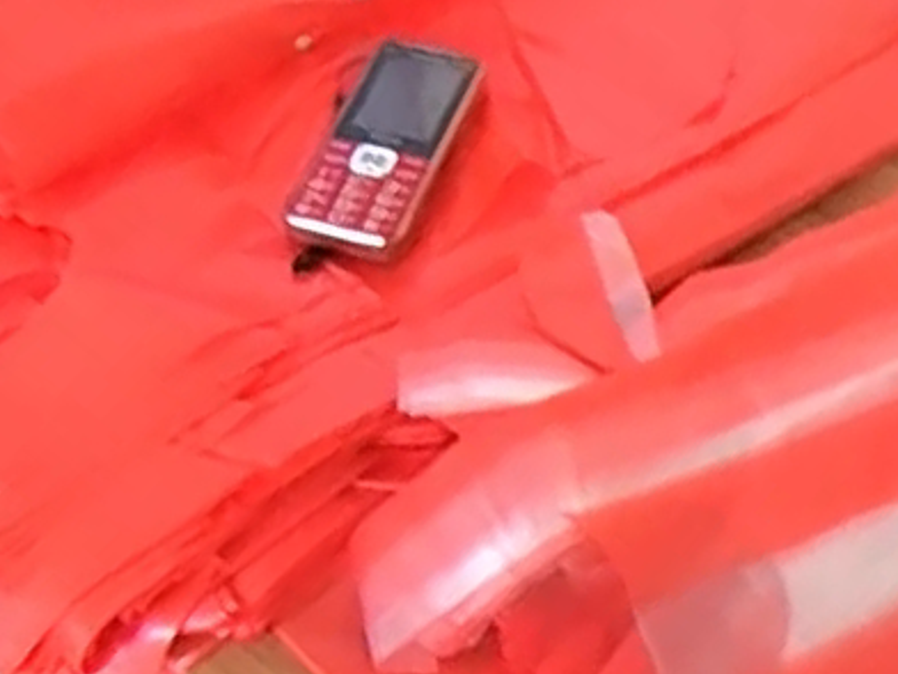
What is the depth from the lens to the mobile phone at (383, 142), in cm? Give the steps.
Edges: (417, 44), (302, 272)
Real size parallel to the image plane ~ 11.6 cm
Size in pixels = sqrt((417 - 302)**2 + (272 - 44)**2) = 255 px
Focal length ~ 1350 px
Distance from the camera = focal length * real size / size in pixels = 1350 * 11.6 / 255 = 61.4 cm
